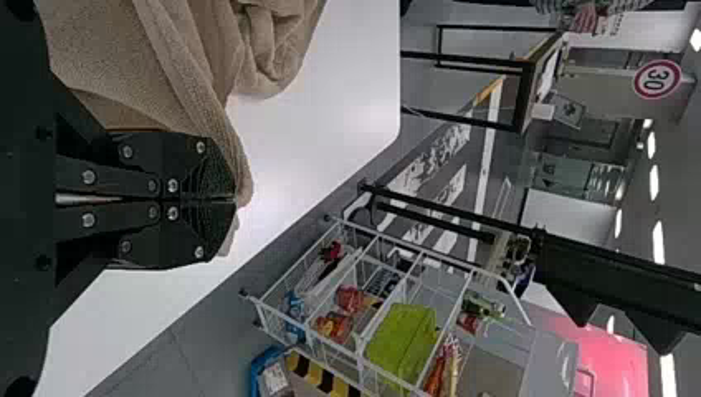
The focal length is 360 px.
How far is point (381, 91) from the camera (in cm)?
79.1
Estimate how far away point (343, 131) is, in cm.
70.5
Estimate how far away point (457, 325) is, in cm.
177.6
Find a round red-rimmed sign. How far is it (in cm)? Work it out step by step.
Location: (657, 80)
Opposite edges: (658, 60), (658, 98)
Apparent size = 98 − 60 = 38 px
Physical size ≈ 48.1 cm
Depth = focal length × physical size / apparent size = 360 × 48.1 / 38 = 455.7 cm
